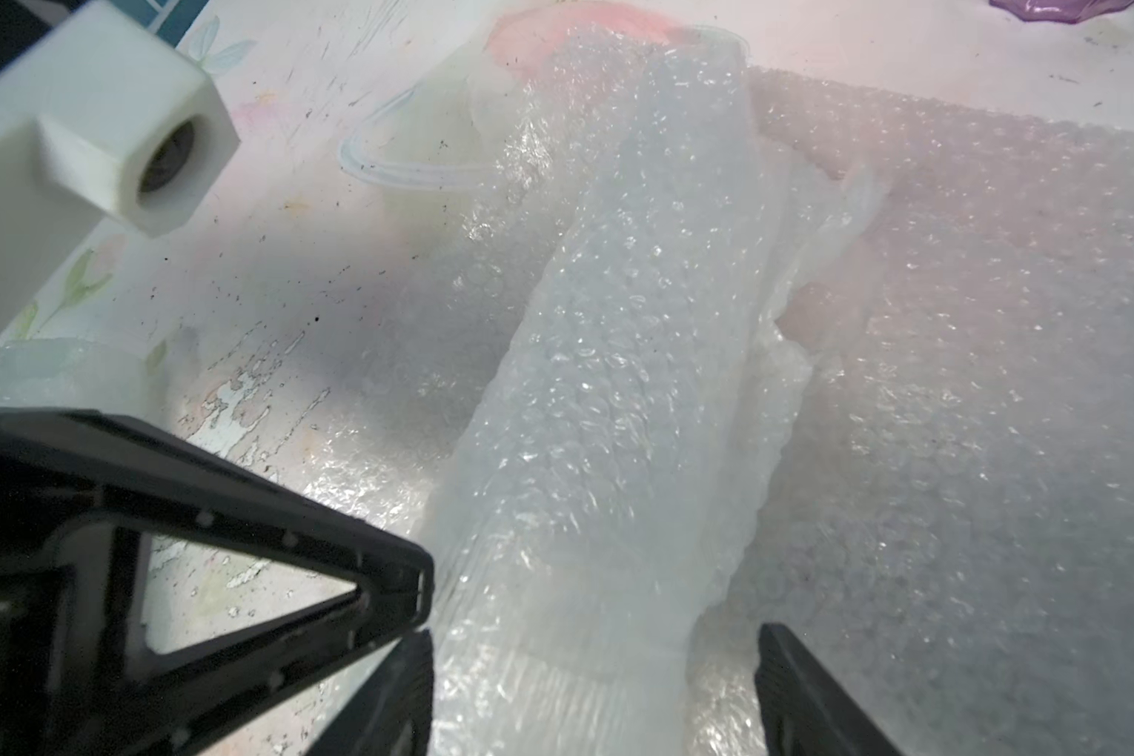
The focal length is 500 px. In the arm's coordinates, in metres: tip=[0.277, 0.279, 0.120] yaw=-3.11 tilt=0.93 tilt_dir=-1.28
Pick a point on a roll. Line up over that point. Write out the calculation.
Roll: at (618, 380)
Going straight down, the gripper lands at: (672, 629)
Error right in the image ~ 0.001 m
Error up in the image ~ 0.061 m
Image right, in the arm's axes = (cos(yaw), sin(yaw)) = (cos(-3.11), sin(-3.11)) = (-1.000, -0.032)
Image up, in the arm's axes = (-sin(yaw), cos(yaw)) = (0.032, -1.000)
Move = error right * image right + error up * image up = 0.001 * (-1.000, -0.032) + 0.061 * (0.032, -1.000) = (0.001, -0.061) m
New position = tip + move = (0.277, 0.279) + (0.001, -0.061) = (0.278, 0.218) m
Length of the move = sqrt(0.001**2 + (-0.061)**2) = 0.061 m
Lined up before the move (within 0.02 m)? 0.061 >= 0.02, so no
